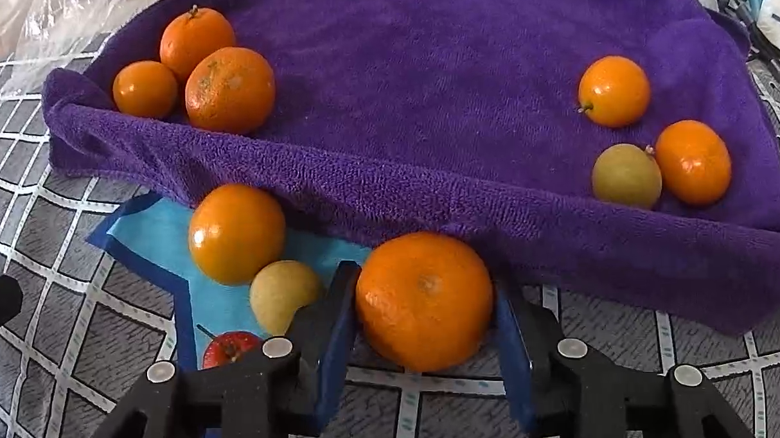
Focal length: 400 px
(1) To reach the small orange near x=422, y=287, does the big orange near x=229, y=93 need to go left or right, judging by the image? Format: JSON
Solution: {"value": "right"}
(2) The big orange near x=229, y=93 is where the purple towel near x=429, y=61 has to end up. Which way does it move, left or right? Format: JSON
Solution: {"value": "left"}
(3) Seen from the camera, does the small orange near x=422, y=287 appear farther or closer than the big orange near x=229, y=93? Format: JSON
Solution: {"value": "closer"}
